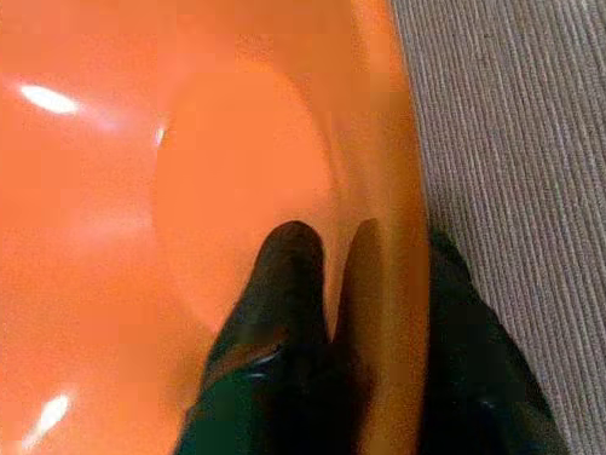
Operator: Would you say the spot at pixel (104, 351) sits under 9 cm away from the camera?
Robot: no
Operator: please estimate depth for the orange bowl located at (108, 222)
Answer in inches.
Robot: 7.2 in
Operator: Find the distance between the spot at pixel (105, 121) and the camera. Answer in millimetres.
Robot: 171 mm
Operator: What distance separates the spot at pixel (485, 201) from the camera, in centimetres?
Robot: 11.2 cm
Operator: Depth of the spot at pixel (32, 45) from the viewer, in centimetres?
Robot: 16.2 cm
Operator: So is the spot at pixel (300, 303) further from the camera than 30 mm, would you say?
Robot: yes
